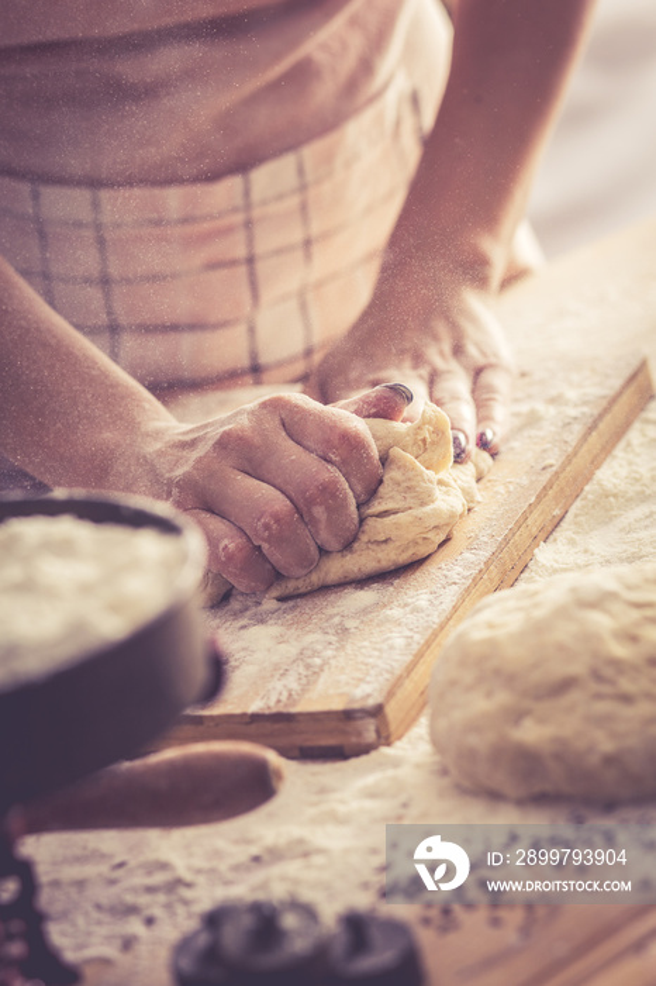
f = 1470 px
sensor-to-kneaded dough at (401, 503) distance = 0.77 m
deeper of the point at (235, 669) and the point at (424, 275) = the point at (424, 275)
camera-to-point at (72, 371) distance = 0.82 m
line length the point at (424, 275) to the kneaded dough at (401, 503) = 0.23 m
lens-to-point at (455, 402) distance = 0.88 m
d(the point at (72, 371), the point at (235, 669)) = 0.21 m
